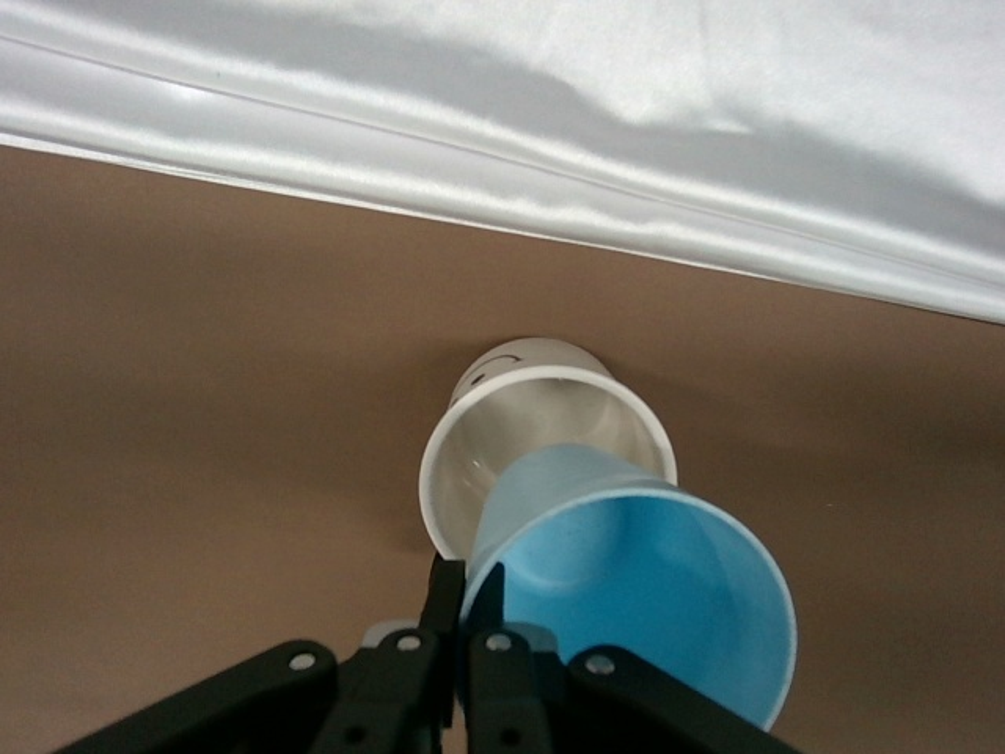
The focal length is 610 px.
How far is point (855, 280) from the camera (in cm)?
28.1
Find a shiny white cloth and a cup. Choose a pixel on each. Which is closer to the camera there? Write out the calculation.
Shiny white cloth: at (814, 142), depth ≈ 26.5 cm
Cup: at (536, 393), depth ≈ 29.4 cm
Comparison: 26.5 < 29.4
Closer: shiny white cloth
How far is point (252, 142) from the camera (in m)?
0.264
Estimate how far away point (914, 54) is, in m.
0.259
